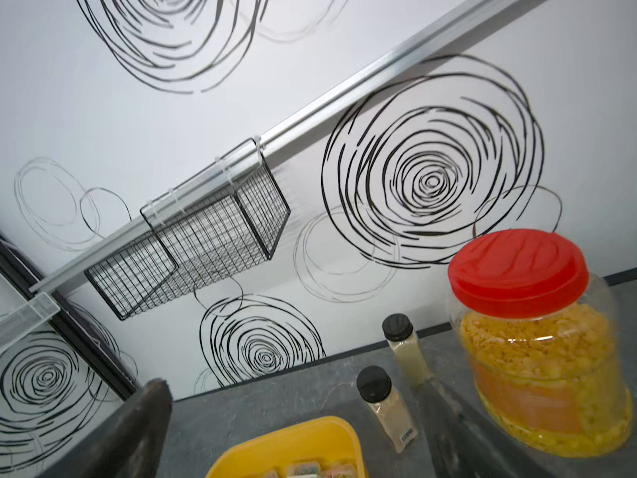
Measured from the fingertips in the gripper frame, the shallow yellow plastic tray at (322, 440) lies 3.8 cm right, 32.1 cm down and 15.8 cm forward.
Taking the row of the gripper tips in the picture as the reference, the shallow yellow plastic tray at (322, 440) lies below it.
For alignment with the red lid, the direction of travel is right.
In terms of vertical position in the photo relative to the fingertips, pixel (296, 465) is further down.
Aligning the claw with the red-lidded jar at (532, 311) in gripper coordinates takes 20.4 cm right and 6.7 cm down.
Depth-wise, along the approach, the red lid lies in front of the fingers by 14.2 cm.
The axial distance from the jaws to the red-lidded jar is 11.9 cm.
